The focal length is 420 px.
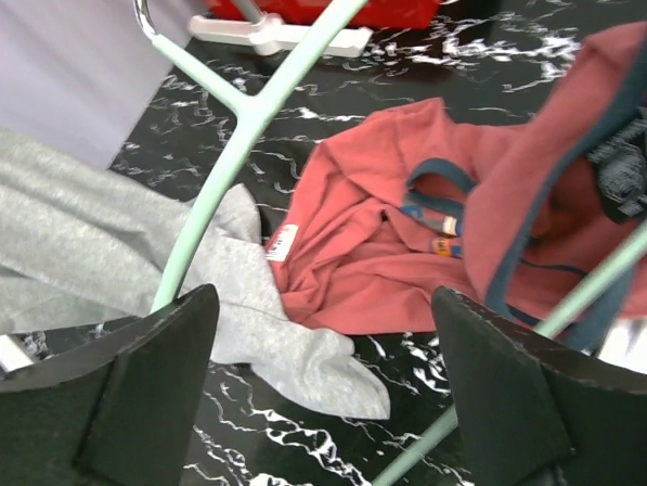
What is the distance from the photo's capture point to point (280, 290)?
0.43 m

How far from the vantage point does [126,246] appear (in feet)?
1.42

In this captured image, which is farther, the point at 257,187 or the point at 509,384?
the point at 257,187

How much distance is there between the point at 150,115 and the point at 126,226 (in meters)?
0.36

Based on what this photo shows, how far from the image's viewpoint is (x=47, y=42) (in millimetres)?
600

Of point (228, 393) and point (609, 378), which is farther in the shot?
point (228, 393)

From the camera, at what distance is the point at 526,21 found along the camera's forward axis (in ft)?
1.54

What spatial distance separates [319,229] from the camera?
0.45 m

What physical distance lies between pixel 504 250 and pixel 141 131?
65.4cm

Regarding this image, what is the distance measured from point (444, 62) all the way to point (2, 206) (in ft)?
1.56

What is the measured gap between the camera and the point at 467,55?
48.7 cm

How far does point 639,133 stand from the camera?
0.17 meters

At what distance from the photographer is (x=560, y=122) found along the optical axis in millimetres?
212

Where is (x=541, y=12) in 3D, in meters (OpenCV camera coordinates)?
(0.246, -0.260, 0.464)

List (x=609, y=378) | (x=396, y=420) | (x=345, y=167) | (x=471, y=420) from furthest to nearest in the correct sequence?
(x=345, y=167) → (x=396, y=420) → (x=471, y=420) → (x=609, y=378)

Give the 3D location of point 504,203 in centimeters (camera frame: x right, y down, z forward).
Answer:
(11.3, -2.5, 26.1)

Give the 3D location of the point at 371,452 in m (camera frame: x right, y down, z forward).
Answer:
(0.043, 0.188, 0.376)

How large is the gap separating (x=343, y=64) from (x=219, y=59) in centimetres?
24.6

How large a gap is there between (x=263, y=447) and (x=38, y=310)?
0.25m

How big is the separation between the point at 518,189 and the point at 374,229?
18.8cm

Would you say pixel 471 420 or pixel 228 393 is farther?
pixel 228 393

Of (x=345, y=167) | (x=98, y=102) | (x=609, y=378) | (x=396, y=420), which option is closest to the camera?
(x=609, y=378)

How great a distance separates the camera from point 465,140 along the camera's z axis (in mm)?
401
